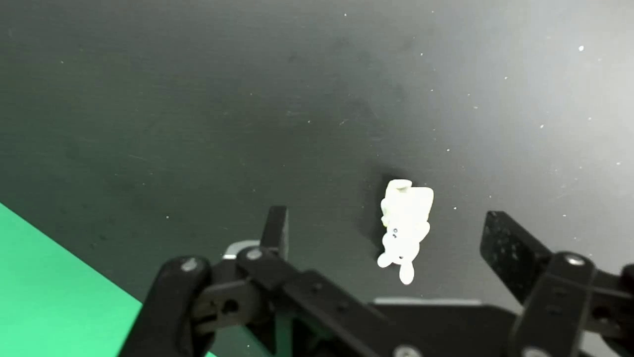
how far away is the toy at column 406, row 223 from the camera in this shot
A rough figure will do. 32 cm.
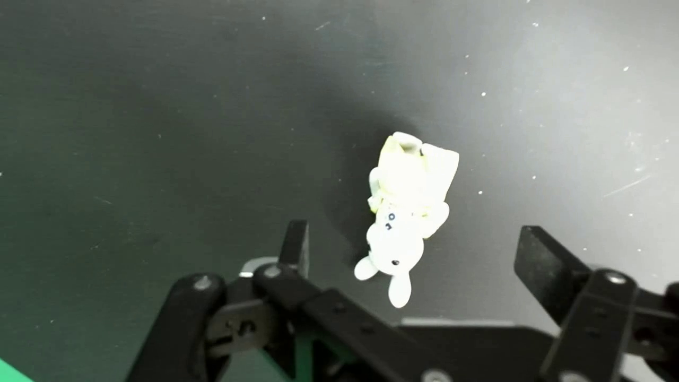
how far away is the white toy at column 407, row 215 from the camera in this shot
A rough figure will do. 21 cm.
